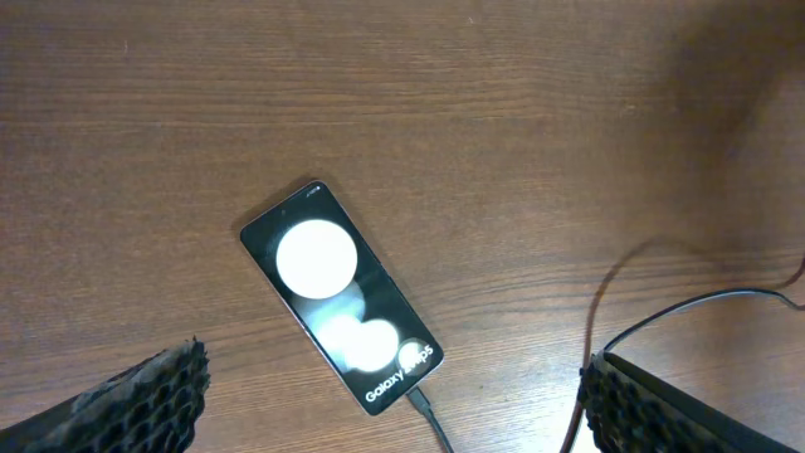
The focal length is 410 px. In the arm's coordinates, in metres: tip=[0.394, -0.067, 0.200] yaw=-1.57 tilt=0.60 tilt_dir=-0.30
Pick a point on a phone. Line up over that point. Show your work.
Phone: at (340, 293)
Going straight down, the gripper lands at: (344, 305)
Offset right in the image ≈ -0.003 m
Offset up in the image ≈ 0.008 m
Image right, in the arm's axes = (cos(yaw), sin(yaw)) = (cos(-1.57), sin(-1.57)) = (0.001, -1.000)
Image up, in the arm's axes = (-sin(yaw), cos(yaw)) = (1.000, 0.001)
Move = offset right × image right + offset up × image up = -0.003 × (0.001, -1.000) + 0.008 × (1.000, 0.001) = (0.008, 0.003) m
Target = tip + move = (0.394, -0.067) + (0.008, 0.003) = (0.402, -0.064) m
Length of the move = √(0.008² + 0.003²) = 0.009 m
Lined up to begin with (within 0.02 m)? 0.009 < 0.02, so yes
